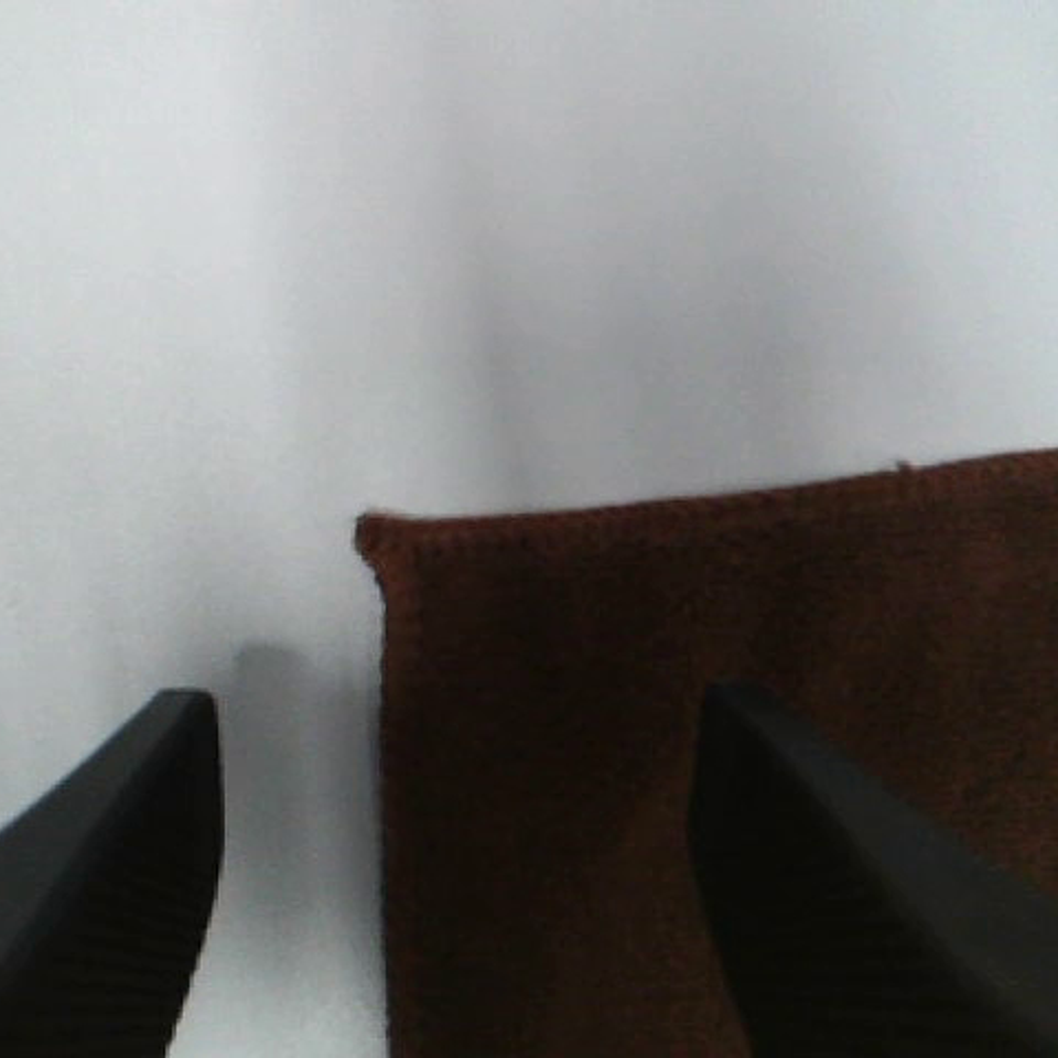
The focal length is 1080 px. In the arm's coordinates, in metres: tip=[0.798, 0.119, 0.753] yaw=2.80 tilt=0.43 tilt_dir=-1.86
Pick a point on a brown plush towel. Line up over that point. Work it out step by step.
Brown plush towel: pixel (959, 616)
Where the gripper would land: (453, 728)
Error right in the image ~ 0.067 m
Error up in the image ~ 0.017 m
Image right, in the arm's axes = (cos(yaw), sin(yaw)) = (cos(2.80), sin(2.80)) = (-0.942, 0.335)
Image up, in the arm's axes = (-sin(yaw), cos(yaw)) = (-0.335, -0.942)
Move = error right * image right + error up * image up = 0.067 * (-0.942, 0.335) + 0.017 * (-0.335, -0.942) = (-0.069, 0.006) m
New position = tip + move = (0.798, 0.119) + (-0.069, 0.006) = (0.729, 0.125) m
Length of the move = sqrt((-0.069)**2 + 0.006**2) = 0.069 m
Lined up before moving (within 0.02 m)? 0.069 >= 0.02, so no
